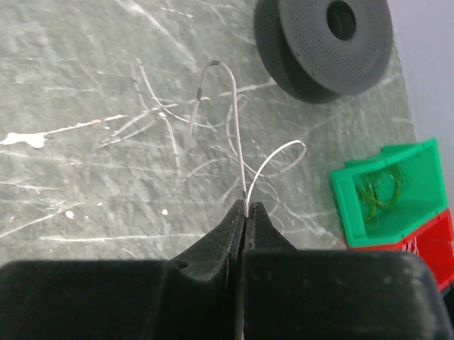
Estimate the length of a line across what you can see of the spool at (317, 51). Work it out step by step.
True size: about 19.6 cm
Edge pixels: (258, 51), (391, 51)
Size in the image = 391 - 258 = 133 px
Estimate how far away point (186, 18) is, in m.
0.37
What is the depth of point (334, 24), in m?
0.45
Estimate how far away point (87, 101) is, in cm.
32.0
